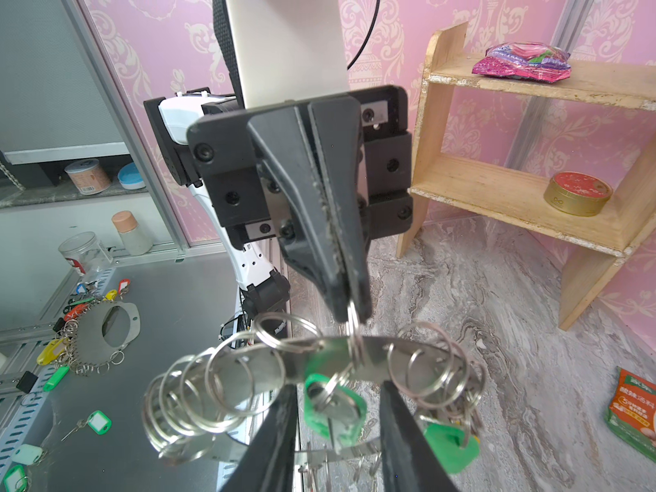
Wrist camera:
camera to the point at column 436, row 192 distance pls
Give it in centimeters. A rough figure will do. 59
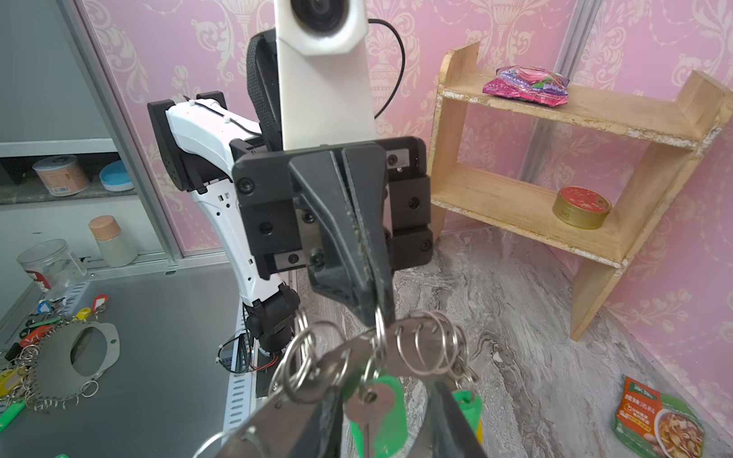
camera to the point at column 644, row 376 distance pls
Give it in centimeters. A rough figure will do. 58
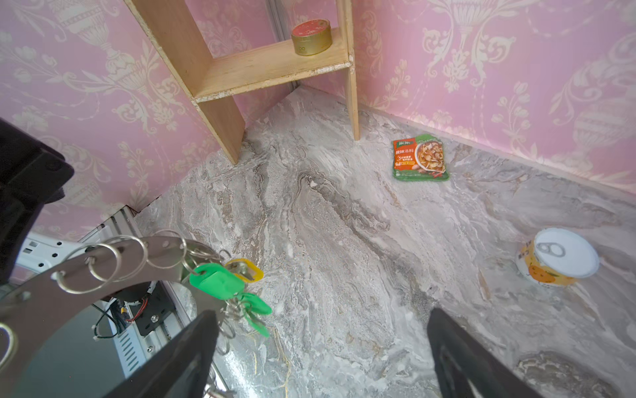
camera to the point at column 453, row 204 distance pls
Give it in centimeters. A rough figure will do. 49
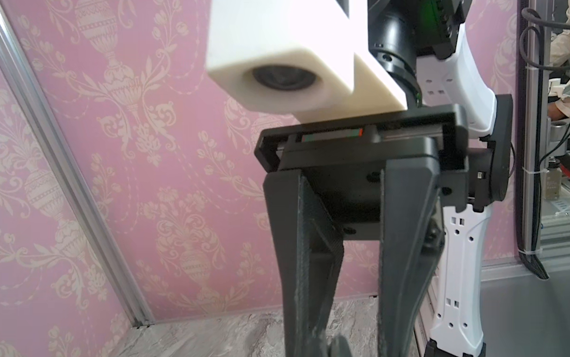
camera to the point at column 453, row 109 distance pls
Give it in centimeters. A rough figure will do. 13
